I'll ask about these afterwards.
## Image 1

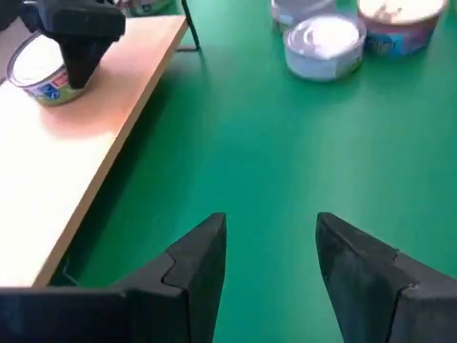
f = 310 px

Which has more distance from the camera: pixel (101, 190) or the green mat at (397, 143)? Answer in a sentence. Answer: Of the green mat at (397, 143) and pixel (101, 190), the one with the larger depth is pixel (101, 190).
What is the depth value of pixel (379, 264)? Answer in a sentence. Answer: Measured from the camera, pixel (379, 264) is 6.5 centimeters away.
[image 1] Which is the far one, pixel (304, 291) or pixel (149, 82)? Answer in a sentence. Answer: As for pixel (304, 291) and pixel (149, 82), the farther away is pixel (149, 82).
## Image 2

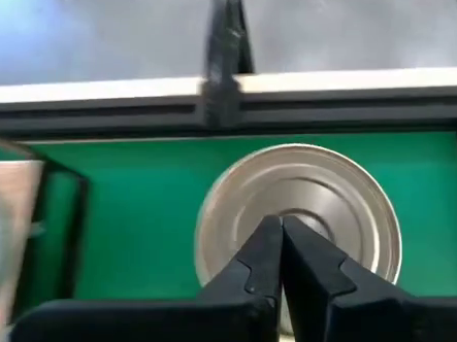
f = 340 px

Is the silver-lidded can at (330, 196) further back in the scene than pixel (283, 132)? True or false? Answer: False.
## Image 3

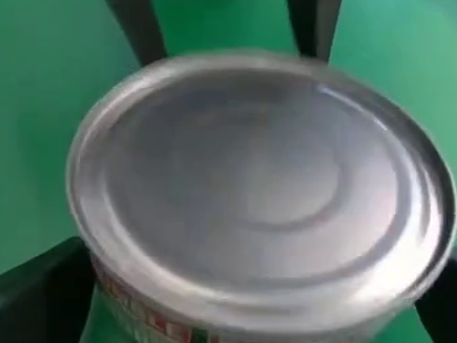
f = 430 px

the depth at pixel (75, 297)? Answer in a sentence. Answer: Seen from the camera, pixel (75, 297) lies at a depth of 9.0 centimeters.
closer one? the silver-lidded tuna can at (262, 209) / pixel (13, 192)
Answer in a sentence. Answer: Measured from the camera, the closer of the silver-lidded tuna can at (262, 209) and pixel (13, 192) is the silver-lidded tuna can at (262, 209).
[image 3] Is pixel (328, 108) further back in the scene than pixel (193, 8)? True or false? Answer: False.
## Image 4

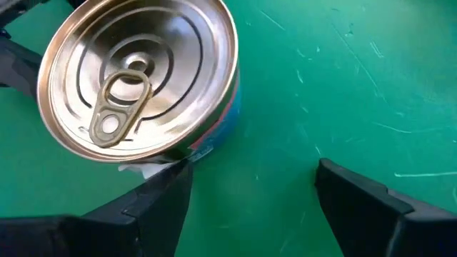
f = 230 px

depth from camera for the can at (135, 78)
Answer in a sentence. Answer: From the viewpoint of this photo, the can at (135, 78) is 9.6 centimeters away.
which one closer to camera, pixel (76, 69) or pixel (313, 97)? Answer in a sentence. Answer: Of pixel (76, 69) and pixel (313, 97), nearest the camera position is pixel (76, 69).
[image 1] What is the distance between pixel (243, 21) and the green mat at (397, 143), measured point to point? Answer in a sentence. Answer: The real-world distance between pixel (243, 21) and the green mat at (397, 143) is approximately 27.8 centimeters.
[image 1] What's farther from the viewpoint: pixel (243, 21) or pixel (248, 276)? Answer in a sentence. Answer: Between pixel (243, 21) and pixel (248, 276), the more distant from the lens is pixel (243, 21).
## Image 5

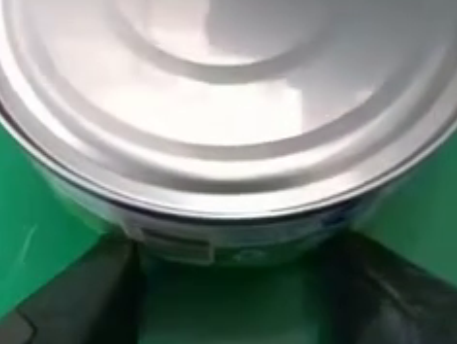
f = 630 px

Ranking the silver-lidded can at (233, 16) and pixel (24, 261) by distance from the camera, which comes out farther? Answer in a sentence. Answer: In terms of distance to the camera, between the silver-lidded can at (233, 16) and pixel (24, 261) the larger belongs to pixel (24, 261).
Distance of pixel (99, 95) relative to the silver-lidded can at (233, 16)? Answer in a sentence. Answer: The Euclidean distance from the silver-lidded can at (233, 16) to pixel (99, 95) measures 2.2 centimeters.
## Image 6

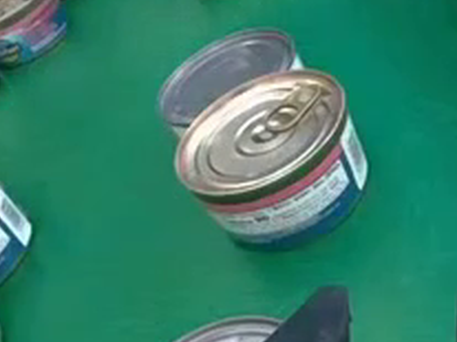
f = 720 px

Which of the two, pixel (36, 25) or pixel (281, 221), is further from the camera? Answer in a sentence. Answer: Between pixel (36, 25) and pixel (281, 221), the object deeper in the scene is pixel (36, 25).
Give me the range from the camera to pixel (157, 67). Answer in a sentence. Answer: From where the picture was taken, pixel (157, 67) is about 53.7 centimeters away.
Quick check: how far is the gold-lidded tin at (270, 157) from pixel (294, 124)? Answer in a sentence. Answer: The gold-lidded tin at (270, 157) and pixel (294, 124) sit about 2.1 centimeters from each other.
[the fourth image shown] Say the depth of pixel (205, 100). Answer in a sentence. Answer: From the lens, pixel (205, 100) is about 8.7 centimeters away.
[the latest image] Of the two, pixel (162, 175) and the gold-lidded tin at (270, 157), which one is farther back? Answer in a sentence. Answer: Of pixel (162, 175) and the gold-lidded tin at (270, 157), the one with the larger depth is pixel (162, 175).
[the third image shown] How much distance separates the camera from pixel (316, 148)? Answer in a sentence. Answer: The distance from the camera to pixel (316, 148) is 9.6 centimeters.
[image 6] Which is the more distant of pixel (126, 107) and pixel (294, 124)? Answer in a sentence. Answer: As for pixel (126, 107) and pixel (294, 124), the farther away is pixel (126, 107).
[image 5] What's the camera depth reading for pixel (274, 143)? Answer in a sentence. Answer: Pixel (274, 143) lies at roughly 8.4 centimeters from the camera.
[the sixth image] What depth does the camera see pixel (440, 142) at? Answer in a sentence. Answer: The distance between the lens and pixel (440, 142) is 33.7 centimeters.
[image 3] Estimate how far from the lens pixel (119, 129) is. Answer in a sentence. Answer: The camera depth at pixel (119, 129) is 9.6 centimeters.
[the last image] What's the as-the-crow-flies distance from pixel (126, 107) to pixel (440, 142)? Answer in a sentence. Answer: The distance of pixel (126, 107) from pixel (440, 142) is about 24.6 centimeters.
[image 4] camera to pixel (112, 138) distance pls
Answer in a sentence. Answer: The depth of pixel (112, 138) is 8.5 centimeters.
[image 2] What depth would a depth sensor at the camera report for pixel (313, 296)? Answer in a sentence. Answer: In camera coordinates, pixel (313, 296) has a depth of 6.7 centimeters.
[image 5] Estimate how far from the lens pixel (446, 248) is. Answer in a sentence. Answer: From where the picture was taken, pixel (446, 248) is about 11.2 centimeters away.
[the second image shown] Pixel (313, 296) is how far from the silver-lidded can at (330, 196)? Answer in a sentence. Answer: The vector from the silver-lidded can at (330, 196) to pixel (313, 296) has a length of 9.7 centimeters.
